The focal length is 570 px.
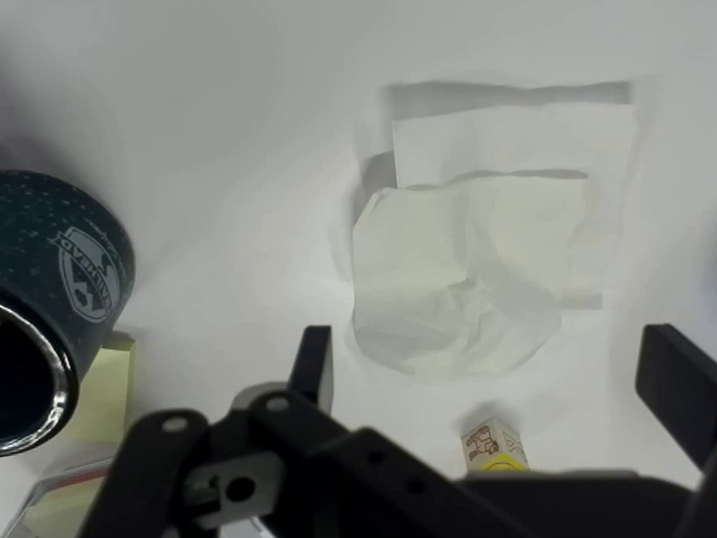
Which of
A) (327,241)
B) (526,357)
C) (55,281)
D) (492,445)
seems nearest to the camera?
(55,281)

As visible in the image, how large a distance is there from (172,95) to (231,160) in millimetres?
39

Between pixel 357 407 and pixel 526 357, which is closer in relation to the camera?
pixel 526 357

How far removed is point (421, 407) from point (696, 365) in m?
0.260

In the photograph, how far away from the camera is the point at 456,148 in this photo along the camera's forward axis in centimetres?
27.0

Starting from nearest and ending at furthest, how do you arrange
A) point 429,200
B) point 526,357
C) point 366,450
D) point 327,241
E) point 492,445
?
1. point 366,450
2. point 429,200
3. point 327,241
4. point 526,357
5. point 492,445

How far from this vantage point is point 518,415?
385 mm

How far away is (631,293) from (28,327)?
12.04 inches

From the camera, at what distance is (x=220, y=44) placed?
25.5 centimetres

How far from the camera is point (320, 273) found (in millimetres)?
319

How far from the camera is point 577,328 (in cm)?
34.5

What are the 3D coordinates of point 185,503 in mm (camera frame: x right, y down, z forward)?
(-30, 41, 101)

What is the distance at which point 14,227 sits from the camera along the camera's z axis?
24.2 centimetres

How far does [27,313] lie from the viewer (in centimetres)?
21.9

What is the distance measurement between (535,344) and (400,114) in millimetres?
158

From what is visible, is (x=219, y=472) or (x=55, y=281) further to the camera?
(x=55, y=281)

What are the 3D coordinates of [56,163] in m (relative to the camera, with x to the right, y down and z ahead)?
(-0.145, -0.051, 0.283)

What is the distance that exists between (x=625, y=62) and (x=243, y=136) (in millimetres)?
182

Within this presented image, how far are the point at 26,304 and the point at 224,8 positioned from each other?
0.144m

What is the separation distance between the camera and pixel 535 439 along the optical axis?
0.398m

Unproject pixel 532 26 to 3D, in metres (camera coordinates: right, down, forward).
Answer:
(0.077, -0.107, 0.252)

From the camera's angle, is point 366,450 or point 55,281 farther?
point 55,281

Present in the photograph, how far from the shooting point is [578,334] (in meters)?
0.347
